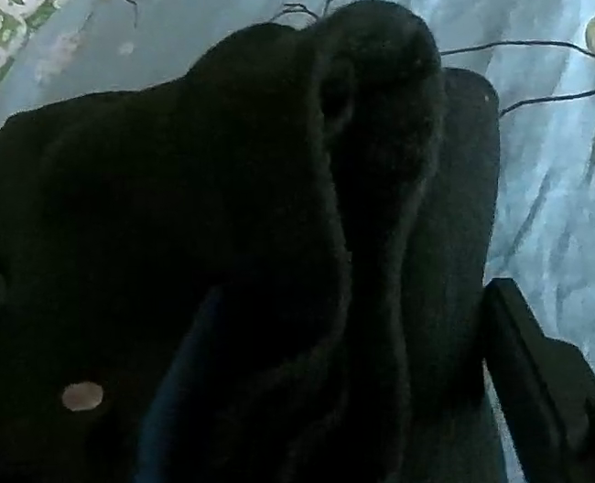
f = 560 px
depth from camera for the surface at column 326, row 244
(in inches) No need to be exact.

4 inches

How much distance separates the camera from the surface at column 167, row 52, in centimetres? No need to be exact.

30 centimetres

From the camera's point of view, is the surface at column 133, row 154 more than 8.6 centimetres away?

yes

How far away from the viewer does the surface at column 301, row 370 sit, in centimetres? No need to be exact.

9 centimetres

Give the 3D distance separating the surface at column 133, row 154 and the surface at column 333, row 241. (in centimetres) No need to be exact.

6 centimetres

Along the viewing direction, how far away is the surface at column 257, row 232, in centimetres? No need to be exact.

10 centimetres

